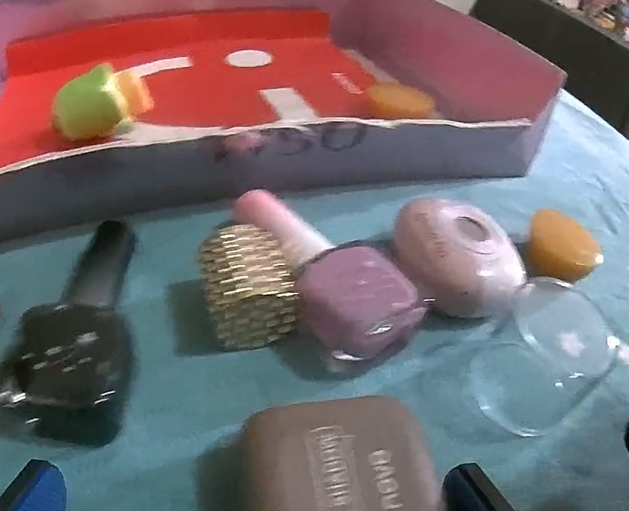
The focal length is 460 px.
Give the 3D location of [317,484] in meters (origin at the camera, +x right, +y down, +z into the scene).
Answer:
(0.002, 0.049, 0.092)

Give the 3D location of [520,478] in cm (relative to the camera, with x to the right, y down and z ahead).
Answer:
(6.4, 6.3, 11.8)

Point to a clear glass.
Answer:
[543, 359]

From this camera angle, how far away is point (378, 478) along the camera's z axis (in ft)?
0.313

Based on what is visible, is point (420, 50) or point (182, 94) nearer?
point (182, 94)

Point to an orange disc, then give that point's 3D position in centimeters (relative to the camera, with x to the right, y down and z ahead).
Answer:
(396, 100), at (4.8, -8.8, 25.1)

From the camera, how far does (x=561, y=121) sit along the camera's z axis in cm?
35.3

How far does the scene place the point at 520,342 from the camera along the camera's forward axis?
0.116 meters

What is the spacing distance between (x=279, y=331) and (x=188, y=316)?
3.0 cm

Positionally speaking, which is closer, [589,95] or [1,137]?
[1,137]

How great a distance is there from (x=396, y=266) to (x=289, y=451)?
76mm

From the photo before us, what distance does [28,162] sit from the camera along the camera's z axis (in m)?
0.129

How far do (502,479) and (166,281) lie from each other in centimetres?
12.6

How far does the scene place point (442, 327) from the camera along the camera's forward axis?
0.157 metres

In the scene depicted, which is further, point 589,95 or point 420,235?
point 589,95

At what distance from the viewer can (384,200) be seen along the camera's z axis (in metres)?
0.207

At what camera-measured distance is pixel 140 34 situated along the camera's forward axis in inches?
12.05

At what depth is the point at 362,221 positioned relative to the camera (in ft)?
0.631

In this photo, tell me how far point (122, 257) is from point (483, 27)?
0.253 m

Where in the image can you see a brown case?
(337, 501)

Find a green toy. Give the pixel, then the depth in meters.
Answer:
(93,100), 0.197 meters

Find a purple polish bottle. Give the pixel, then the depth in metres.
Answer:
(351, 299), 0.135 metres

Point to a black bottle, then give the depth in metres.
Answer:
[77,336], 0.109 metres
